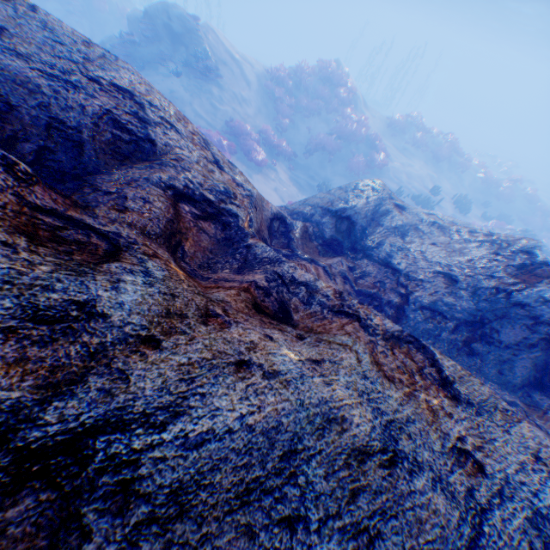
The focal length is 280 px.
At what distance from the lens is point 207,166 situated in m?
3.28

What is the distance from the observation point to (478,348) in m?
4.21

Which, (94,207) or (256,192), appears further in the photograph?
(256,192)

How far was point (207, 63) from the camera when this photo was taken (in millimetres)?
14211

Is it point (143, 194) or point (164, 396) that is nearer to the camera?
point (164, 396)

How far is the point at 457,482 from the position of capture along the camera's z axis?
168 cm

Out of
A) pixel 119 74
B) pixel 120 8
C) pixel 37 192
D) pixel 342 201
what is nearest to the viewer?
pixel 37 192

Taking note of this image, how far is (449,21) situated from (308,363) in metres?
70.0

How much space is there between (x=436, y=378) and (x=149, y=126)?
12.3 feet

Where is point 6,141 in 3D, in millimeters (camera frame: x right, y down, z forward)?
(-2159, -1074, 2211)

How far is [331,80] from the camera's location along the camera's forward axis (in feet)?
62.3

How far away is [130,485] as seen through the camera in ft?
3.59

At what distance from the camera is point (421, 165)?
20.2 m

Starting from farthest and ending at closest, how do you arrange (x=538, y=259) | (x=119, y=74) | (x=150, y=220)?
1. (x=538, y=259)
2. (x=119, y=74)
3. (x=150, y=220)

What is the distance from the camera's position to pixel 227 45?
16125 mm

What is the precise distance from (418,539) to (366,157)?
19.4 metres

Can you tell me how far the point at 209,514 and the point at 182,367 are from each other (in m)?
0.65

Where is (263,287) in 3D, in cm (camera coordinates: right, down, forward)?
(-11, 12, 266)

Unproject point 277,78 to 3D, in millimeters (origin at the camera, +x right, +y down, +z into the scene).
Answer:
(136, -12440, 17422)

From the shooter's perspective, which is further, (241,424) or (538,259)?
(538,259)

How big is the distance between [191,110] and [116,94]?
1284cm

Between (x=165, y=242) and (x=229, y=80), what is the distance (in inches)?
662

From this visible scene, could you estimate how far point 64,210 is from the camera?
1764 millimetres
